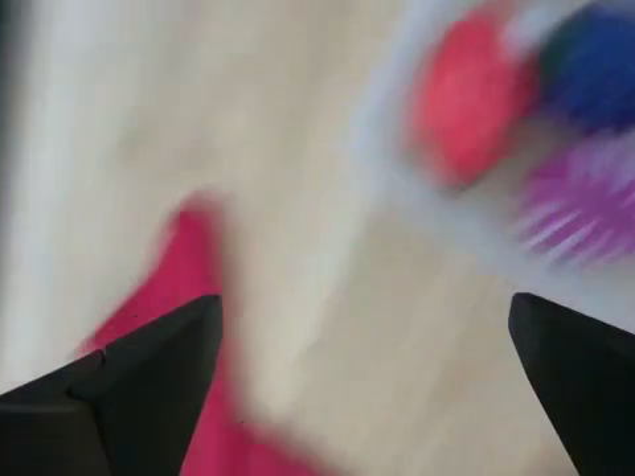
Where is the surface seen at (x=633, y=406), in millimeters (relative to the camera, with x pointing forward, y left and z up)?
(67, -52, -28)

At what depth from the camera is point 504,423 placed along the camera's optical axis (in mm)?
229

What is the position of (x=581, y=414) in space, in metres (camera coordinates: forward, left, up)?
(0.079, -0.051, -0.034)

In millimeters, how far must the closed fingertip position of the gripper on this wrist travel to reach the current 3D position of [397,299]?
138

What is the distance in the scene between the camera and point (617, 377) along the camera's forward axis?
0.231 feet

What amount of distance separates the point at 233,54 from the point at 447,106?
146 mm

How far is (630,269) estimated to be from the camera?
0.195 meters

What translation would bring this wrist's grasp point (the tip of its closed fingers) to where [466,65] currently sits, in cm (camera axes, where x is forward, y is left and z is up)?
(6.2, -4.6, 9.0)

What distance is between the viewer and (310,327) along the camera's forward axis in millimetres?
267

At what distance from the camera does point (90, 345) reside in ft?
1.021

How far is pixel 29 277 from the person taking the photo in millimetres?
363

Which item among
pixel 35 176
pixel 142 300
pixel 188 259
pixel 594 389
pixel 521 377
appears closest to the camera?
pixel 594 389

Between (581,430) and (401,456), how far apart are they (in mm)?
202

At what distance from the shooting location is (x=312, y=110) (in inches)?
9.64

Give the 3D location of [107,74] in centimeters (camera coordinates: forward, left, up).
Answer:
(29.7, 14.4, 11.2)

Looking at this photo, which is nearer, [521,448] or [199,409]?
[199,409]

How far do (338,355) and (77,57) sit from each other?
273 mm

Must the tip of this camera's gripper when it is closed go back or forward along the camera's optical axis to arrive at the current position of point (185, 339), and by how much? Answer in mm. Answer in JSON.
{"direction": "back", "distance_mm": 23}

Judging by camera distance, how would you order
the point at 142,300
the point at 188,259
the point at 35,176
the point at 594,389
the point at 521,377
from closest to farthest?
the point at 594,389, the point at 521,377, the point at 188,259, the point at 142,300, the point at 35,176

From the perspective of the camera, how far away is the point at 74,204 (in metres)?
0.329

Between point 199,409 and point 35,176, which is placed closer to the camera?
point 199,409

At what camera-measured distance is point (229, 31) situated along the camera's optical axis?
0.844ft

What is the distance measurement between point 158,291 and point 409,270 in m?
0.171

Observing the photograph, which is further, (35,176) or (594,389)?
(35,176)

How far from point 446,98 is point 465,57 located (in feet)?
0.060

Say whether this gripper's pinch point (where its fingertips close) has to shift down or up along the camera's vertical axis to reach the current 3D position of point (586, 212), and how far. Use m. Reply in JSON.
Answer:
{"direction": "up", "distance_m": 0.031}

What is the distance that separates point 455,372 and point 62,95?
1.076ft
